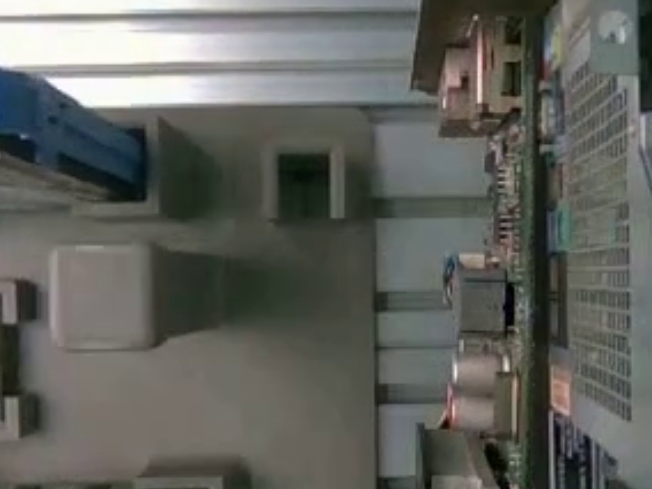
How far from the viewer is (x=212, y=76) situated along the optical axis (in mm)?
397

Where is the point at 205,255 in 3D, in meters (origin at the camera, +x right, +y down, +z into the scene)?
(-0.046, 0.005, 0.362)

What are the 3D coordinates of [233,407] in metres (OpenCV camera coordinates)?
(-0.039, 0.069, 0.386)

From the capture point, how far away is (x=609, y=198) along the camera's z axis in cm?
26.1

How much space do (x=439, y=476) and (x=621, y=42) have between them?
14.4cm

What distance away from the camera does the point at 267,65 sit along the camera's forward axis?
0.40m

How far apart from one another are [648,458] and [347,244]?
0.19 meters

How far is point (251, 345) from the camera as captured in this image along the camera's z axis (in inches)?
15.22

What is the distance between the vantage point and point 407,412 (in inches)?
15.15

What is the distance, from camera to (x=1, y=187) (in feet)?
1.02

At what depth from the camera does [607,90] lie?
26.4cm

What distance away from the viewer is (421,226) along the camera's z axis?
38.7 centimetres

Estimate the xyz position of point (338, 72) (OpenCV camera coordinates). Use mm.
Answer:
(6, -73, 392)

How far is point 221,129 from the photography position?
0.39 m

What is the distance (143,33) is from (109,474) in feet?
0.62
